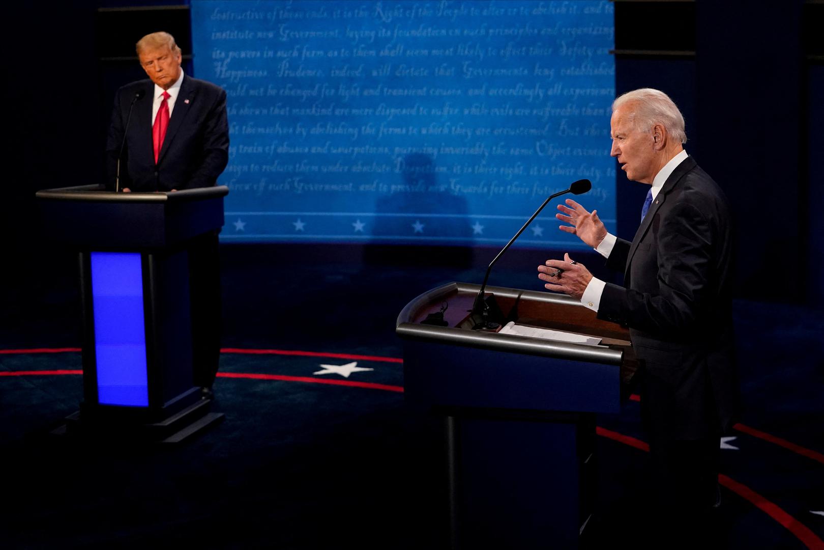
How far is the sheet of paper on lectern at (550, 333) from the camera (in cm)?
248.6
